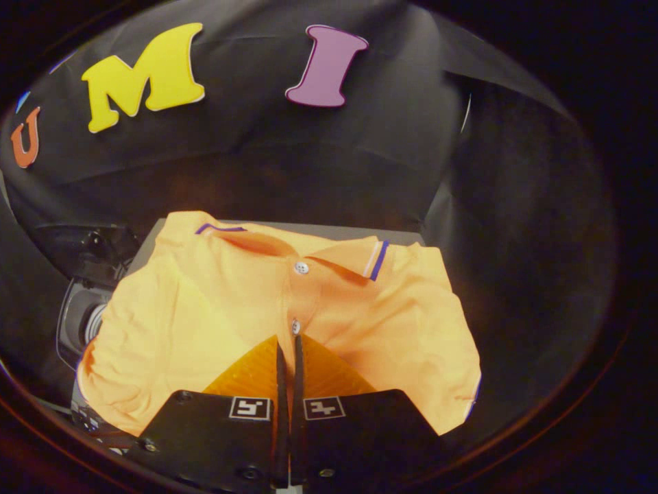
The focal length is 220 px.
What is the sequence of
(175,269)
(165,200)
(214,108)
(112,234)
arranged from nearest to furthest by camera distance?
(175,269) < (112,234) < (214,108) < (165,200)

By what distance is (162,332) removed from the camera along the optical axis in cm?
12.2

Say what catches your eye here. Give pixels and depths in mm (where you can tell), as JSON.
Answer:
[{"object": "dark washing machine", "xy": [81, 319]}, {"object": "raised dark lid", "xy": [88, 250]}, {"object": "orange polo shirt", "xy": [204, 322], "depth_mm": 139}]

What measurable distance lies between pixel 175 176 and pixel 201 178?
8.0 cm

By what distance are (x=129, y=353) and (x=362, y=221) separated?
0.63 m

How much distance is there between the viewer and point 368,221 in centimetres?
64.1

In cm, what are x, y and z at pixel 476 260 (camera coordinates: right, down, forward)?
(36.5, 3.5, 44.6)

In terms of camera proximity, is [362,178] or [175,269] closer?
[175,269]

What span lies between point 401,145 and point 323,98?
0.733ft

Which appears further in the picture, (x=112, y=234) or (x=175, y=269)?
(x=112, y=234)

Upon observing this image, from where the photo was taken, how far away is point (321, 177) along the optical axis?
0.55m

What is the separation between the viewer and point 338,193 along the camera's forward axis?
0.58 m

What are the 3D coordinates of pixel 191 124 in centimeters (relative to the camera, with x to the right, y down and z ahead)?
(-30.6, -34.0, 36.5)

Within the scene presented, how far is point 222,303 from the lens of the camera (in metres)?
0.15

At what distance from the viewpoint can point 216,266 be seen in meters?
0.16

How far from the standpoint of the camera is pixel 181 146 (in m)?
0.40

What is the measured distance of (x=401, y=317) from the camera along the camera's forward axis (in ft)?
0.57

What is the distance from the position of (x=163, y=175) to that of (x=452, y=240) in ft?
2.63
